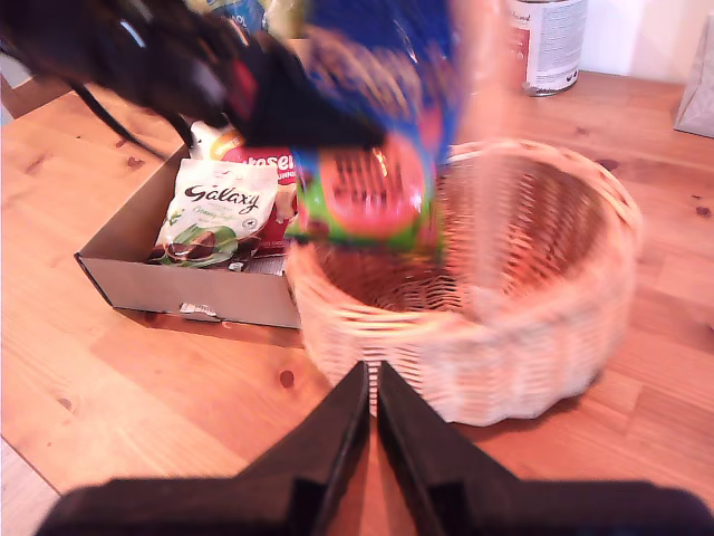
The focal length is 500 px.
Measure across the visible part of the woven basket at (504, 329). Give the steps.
True size ≈ 21.1 cm
Edges: (333, 382), (631, 200)
Size in the image = √((631 − 333)² + (382 − 200)²) = 349 px
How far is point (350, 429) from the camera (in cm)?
9.3
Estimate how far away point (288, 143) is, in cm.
27.0
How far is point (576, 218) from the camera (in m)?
0.350
